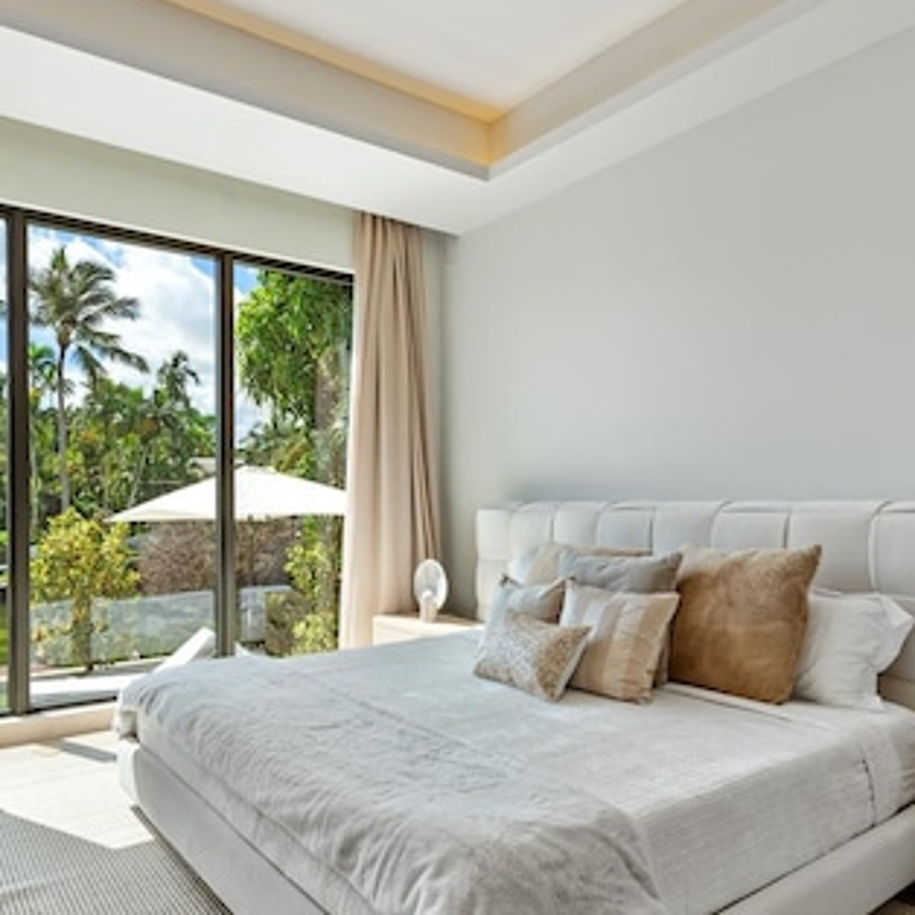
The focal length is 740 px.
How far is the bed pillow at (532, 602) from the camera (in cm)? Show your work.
Opposite edges: (492, 600), (563, 602)
True size: about 25.4 cm
Size in the image = sqrt((563 - 492)^2 + (602 - 600)^2) = 71 px
Depth = focal length * true size / size in the image = 740 * 25.4 / 71 = 264.7 cm
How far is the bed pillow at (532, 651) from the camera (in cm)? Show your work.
Opposite edges: (483, 634), (576, 667)
True size: about 31.9 cm
Size in the image = sqrt((576 - 483)^2 + (667 - 634)^2) = 99 px
Depth = focal length * true size / size in the image = 740 * 31.9 / 99 = 238.4 cm
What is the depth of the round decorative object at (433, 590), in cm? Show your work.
Opposite edges: (430, 558), (430, 623)
True size: about 36.5 cm
Size in the image = 623 - 558 = 65 px
Depth = focal length * true size / size in the image = 740 * 36.5 / 65 = 415.5 cm
